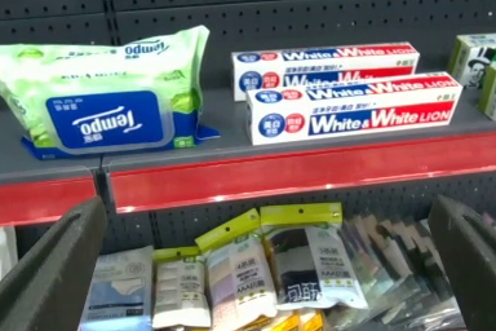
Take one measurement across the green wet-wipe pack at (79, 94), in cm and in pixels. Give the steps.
Physical size ≈ 17.0 cm
Edges: (4, 100), (200, 87)
Size in the image = √((200 − 4)² + (100 − 87)²) = 196 px
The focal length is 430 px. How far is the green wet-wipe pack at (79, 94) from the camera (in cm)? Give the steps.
Distance = focal length × physical size ÷ size in the image = 430 × 17.0 ÷ 196 = 37.3 cm
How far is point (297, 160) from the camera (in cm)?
41.3
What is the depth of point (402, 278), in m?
0.74
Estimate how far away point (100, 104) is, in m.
0.37
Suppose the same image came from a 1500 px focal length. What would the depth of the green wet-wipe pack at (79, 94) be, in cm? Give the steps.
Distance = focal length × physical size ÷ size in the image = 1500 × 17.0 ÷ 196 = 130.1 cm
